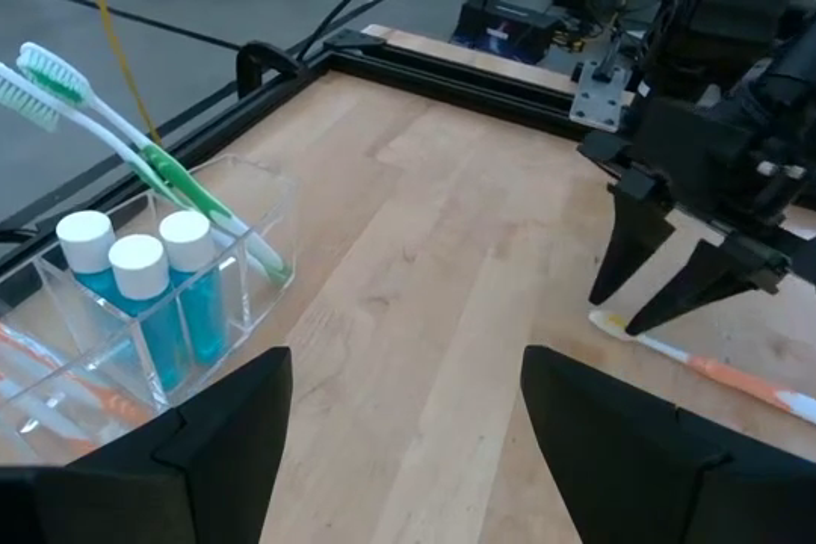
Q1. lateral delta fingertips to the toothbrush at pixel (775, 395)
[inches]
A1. Right 10 in

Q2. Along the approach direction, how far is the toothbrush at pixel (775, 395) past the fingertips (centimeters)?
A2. 17 cm

